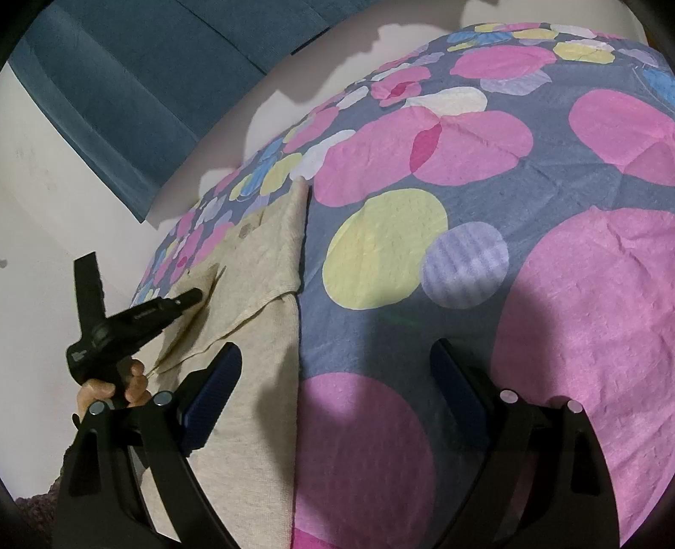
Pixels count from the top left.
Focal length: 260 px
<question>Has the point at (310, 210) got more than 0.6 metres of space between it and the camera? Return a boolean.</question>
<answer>false</answer>
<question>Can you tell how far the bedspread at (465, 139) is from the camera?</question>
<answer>Depth: 0.174 metres.</answer>
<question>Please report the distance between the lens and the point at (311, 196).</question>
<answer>Around 0.281 metres.</answer>
